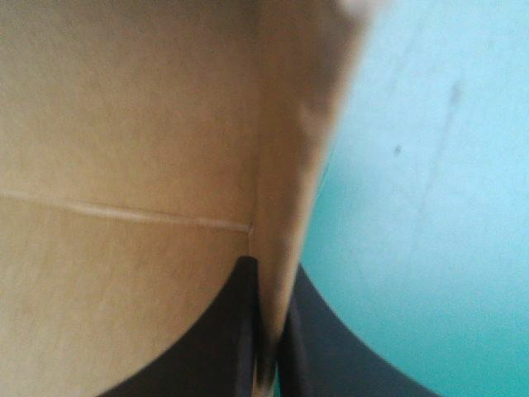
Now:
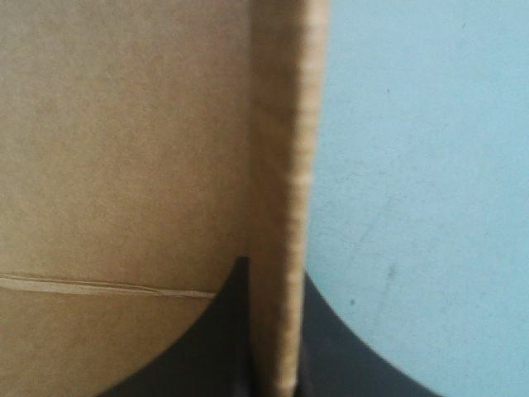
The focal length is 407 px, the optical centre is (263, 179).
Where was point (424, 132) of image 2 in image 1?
out of view
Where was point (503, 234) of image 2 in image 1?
out of view
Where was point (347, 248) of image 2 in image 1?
[383, 70]
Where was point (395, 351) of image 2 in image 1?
[466, 205]
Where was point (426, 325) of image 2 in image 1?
[512, 161]
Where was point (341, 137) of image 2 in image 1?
out of view
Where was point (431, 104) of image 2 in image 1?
out of view
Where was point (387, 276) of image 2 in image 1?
[448, 102]
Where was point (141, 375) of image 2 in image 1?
on the gripper
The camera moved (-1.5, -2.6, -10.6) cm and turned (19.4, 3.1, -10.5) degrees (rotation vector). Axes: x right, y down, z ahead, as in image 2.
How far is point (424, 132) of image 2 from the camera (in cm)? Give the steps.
Same point in image 1: out of view, so can't triangulate
Depth by eye ≈ 33.2 cm
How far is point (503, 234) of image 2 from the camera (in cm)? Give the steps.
Same point in image 1: out of view, so can't triangulate
Depth by eye ≈ 31.8 cm
